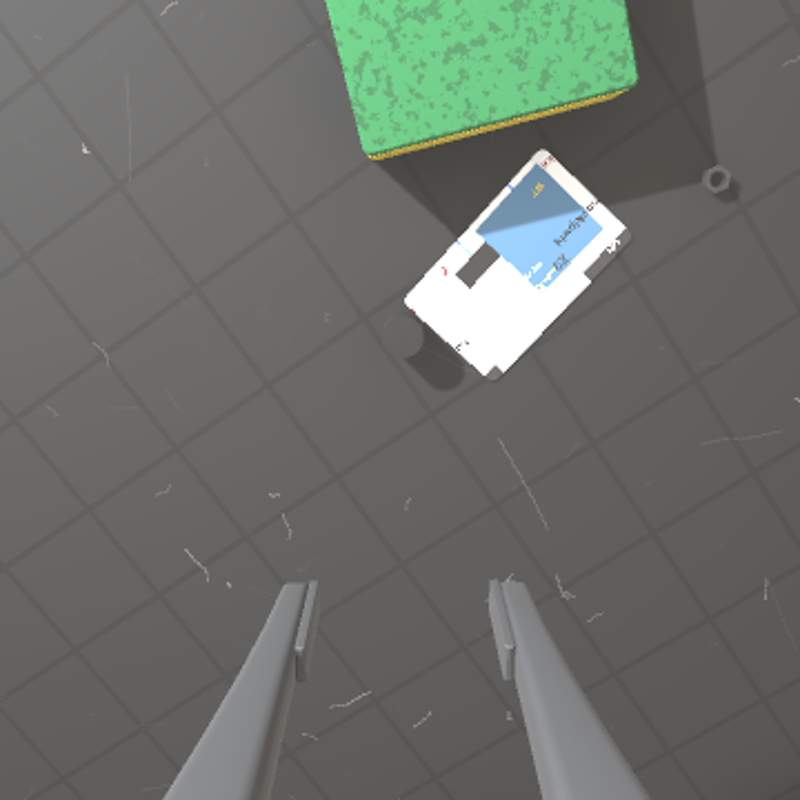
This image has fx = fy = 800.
1. Which one is the hand closer to, the nut or the card?
The card.
2. Measured only along the gripper's pointing direction, how far away from the fingertips is the sponge?
17.3 cm.
3. Give the lateral move that would center the gripper on the sponge.
Right: 2.6 cm.
4. Check whether the spot at (x=76, y=396) sits less than 14 cm away from the jaw tips. Yes or no?
No.
5. quick check: the spot at (x=172, y=674) left or right of the tool tip
Left.
